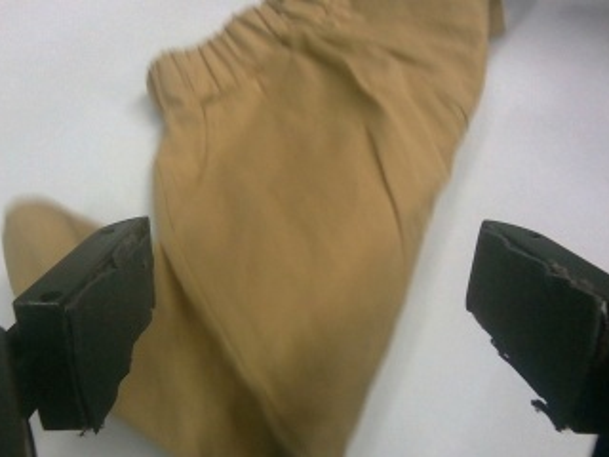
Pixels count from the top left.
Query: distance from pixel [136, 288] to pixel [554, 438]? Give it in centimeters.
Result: Somewhere around 19.7 cm.
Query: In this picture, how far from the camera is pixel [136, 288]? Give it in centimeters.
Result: Somewhere near 8.5 cm.
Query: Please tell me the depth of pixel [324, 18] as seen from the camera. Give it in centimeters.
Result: I'd say 29.3 cm.
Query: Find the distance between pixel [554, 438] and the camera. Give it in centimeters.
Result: It's about 19.0 cm away.
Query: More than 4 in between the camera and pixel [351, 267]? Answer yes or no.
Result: yes
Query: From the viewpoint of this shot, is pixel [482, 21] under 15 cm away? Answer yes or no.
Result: no
